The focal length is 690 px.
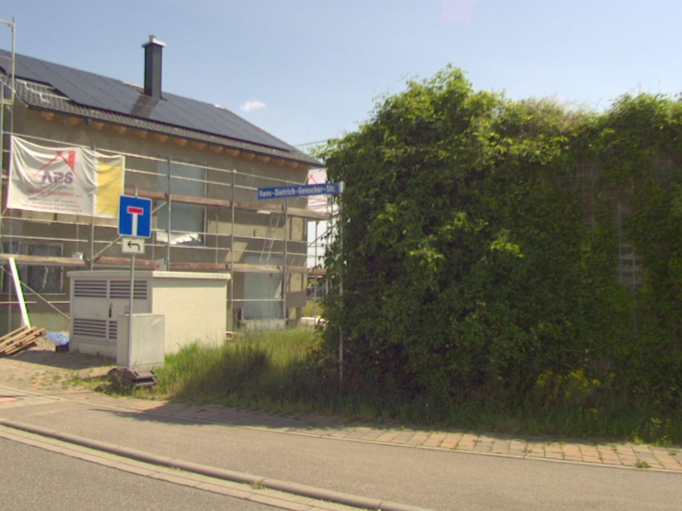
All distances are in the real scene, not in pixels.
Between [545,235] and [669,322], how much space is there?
1737 mm

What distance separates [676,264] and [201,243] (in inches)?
615

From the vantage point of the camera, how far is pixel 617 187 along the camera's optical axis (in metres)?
9.26

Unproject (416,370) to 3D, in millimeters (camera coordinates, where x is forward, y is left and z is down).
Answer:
(8823, -916, 1390)

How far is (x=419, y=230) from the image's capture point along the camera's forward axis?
882cm

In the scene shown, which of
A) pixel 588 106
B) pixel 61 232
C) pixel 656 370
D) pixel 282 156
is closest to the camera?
pixel 656 370

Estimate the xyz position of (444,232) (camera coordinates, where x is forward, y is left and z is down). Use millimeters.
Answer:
(8948, -1267, -283)

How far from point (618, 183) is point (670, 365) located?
7.38ft

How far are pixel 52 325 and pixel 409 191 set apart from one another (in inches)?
477

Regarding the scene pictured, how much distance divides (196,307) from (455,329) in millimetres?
6524

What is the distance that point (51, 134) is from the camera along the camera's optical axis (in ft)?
58.2

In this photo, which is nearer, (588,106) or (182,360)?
(588,106)

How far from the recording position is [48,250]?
17.6m

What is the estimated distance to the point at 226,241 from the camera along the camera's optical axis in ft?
74.9

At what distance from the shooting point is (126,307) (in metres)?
13.1

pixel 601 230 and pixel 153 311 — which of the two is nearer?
pixel 601 230

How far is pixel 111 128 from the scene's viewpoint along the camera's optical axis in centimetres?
1843

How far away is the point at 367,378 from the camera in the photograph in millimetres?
9070

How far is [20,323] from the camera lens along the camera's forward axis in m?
17.0

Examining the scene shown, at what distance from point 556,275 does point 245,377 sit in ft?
14.6

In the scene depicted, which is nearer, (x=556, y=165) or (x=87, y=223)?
(x=556, y=165)

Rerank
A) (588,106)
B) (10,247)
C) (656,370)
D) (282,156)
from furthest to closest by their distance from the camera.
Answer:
(282,156), (10,247), (588,106), (656,370)

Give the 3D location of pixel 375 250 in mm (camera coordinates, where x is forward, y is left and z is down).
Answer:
(9108, -416, -62)
